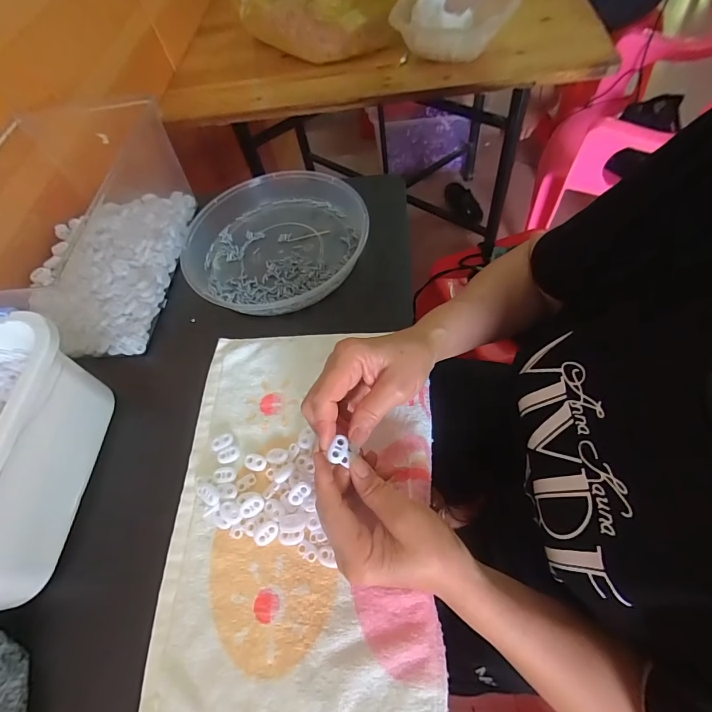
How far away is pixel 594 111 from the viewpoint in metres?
1.230

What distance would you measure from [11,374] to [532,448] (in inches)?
19.80

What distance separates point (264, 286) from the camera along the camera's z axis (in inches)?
19.00

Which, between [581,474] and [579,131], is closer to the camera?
[581,474]

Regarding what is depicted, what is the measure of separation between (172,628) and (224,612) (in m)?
0.044

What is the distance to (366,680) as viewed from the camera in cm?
27.6

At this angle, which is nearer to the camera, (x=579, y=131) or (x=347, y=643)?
(x=347, y=643)

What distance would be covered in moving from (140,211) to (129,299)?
173 millimetres

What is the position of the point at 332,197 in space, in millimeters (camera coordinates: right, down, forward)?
(-33, -221, 534)

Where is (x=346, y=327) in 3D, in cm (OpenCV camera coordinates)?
(-2.1, -6.3, 84.2)

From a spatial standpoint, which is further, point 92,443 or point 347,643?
point 92,443

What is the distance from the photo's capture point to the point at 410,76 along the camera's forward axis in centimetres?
72.9

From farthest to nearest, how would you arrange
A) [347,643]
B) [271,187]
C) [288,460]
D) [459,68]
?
[459,68]
[271,187]
[288,460]
[347,643]

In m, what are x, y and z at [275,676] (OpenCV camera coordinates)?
(-0.060, 0.238, 0.285)

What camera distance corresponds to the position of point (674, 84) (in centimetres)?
142.7

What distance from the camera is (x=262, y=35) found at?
819mm

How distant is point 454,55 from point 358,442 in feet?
2.472

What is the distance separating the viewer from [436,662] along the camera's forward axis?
0.280 meters

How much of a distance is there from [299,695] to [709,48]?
1674mm

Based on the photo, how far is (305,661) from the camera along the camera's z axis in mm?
288

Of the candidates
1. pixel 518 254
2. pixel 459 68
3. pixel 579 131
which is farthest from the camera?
pixel 579 131

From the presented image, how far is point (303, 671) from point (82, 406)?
0.307m

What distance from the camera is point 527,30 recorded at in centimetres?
74.8
